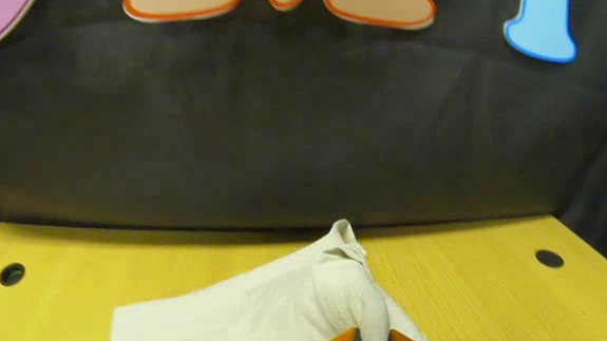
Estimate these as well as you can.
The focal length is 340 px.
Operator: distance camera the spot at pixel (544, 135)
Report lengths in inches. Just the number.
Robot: 16.7
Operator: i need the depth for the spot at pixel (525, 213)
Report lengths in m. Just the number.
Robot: 0.510
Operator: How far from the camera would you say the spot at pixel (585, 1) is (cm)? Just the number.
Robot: 32.8
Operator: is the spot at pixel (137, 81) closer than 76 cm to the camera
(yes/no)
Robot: yes
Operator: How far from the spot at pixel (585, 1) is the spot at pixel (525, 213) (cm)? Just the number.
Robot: 44.9
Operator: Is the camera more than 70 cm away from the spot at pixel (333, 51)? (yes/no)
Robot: no
